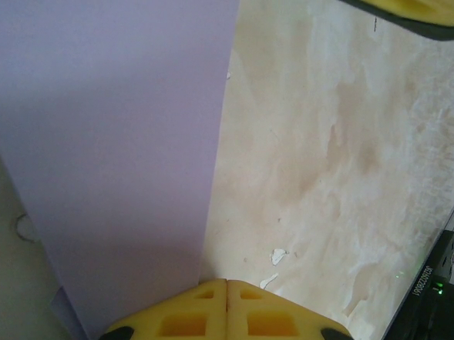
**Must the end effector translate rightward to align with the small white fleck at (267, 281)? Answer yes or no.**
yes

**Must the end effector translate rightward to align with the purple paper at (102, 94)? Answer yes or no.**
no

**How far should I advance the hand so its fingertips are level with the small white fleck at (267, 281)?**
about 1.8 cm

